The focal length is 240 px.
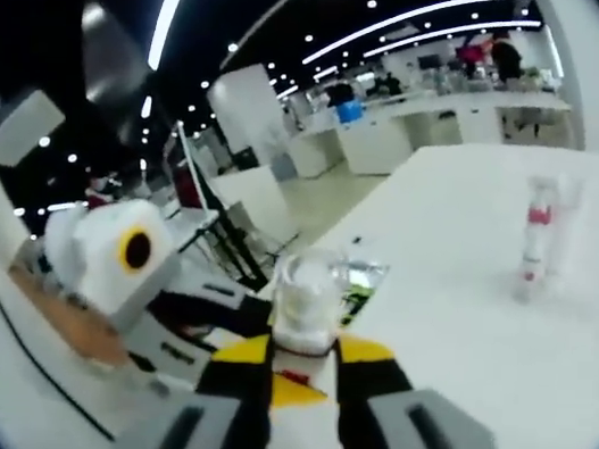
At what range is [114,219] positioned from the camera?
0.11 m

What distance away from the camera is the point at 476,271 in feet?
1.02

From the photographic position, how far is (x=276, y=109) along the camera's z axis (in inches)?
175.78

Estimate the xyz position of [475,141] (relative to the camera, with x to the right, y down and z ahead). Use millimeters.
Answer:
(1602, -778, 1642)

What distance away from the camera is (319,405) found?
0.25 m

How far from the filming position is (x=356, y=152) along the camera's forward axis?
2.86m

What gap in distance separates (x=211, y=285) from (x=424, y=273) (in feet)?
1.16

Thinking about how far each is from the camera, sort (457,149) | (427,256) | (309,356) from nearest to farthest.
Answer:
(309,356) < (427,256) < (457,149)

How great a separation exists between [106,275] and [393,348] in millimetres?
332

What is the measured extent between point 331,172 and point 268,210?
190.2 centimetres

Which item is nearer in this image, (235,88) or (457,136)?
(457,136)

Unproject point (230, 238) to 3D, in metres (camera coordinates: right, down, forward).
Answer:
(-0.241, 0.046, 0.804)

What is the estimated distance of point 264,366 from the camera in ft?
0.25

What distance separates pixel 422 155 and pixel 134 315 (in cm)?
102.5

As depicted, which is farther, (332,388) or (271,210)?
(271,210)

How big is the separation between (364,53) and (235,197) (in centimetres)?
476.0

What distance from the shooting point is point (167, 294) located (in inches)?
5.85

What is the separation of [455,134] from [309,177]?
252.4 cm

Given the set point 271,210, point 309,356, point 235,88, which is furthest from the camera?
point 235,88

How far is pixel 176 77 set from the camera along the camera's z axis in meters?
3.35

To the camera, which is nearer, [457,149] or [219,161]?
[457,149]

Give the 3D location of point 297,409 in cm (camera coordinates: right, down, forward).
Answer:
(-0.4, 25.0, 25.0)

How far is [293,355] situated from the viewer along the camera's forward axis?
9.7cm
